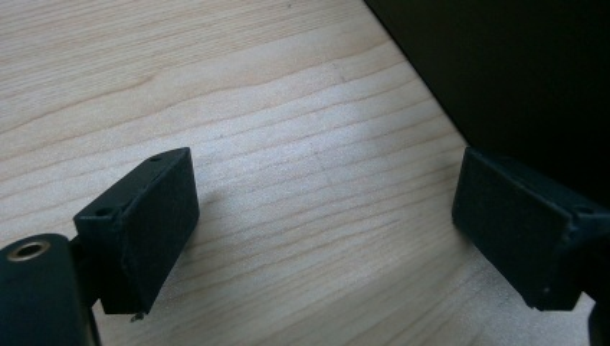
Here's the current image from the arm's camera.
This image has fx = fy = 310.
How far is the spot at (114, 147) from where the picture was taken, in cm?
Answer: 10.8 centimeters
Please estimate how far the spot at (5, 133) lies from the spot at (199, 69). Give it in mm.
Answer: 71 millimeters
